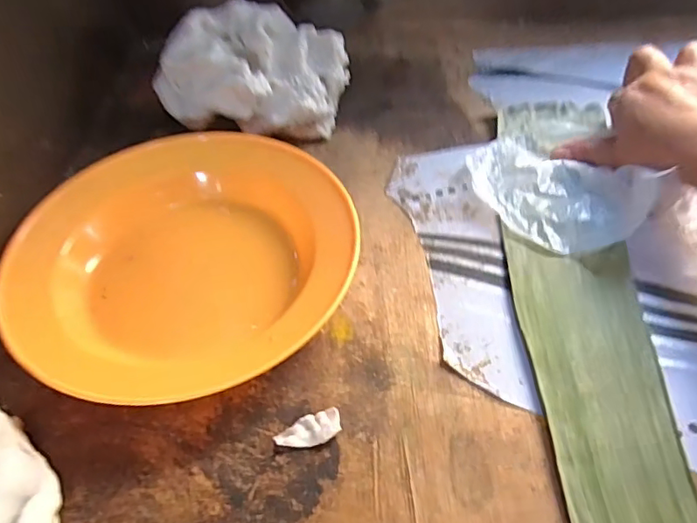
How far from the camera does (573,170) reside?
16.22 inches

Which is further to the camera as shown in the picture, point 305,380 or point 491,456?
point 305,380

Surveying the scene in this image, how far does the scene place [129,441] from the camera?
310 millimetres

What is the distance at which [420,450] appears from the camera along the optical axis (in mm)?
296

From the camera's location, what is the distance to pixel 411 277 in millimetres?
375

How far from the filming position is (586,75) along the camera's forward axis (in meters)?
0.50

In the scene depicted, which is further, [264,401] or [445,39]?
[445,39]

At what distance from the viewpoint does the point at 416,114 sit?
1.601 ft

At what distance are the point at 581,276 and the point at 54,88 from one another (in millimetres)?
414

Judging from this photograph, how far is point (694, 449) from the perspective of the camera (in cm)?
28.7

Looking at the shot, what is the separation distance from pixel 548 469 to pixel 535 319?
0.299 feet

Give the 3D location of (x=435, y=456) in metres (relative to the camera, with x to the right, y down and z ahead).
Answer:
(0.045, 0.100, 0.292)

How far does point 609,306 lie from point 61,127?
0.42 meters

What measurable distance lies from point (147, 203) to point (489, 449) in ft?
0.88

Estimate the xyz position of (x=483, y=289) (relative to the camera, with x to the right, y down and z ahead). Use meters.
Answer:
(0.086, 0.018, 0.364)

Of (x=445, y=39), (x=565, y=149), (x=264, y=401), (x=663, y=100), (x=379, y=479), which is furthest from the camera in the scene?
(x=445, y=39)

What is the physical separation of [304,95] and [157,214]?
14.7 centimetres

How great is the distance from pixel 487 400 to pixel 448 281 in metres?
0.09

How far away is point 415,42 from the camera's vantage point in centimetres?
55.3

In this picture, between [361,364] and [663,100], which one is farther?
[663,100]

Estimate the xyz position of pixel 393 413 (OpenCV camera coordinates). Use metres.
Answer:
(0.025, 0.083, 0.311)

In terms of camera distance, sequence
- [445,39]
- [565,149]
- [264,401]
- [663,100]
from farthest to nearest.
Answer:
[445,39]
[565,149]
[663,100]
[264,401]

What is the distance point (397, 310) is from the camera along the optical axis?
14.09 inches
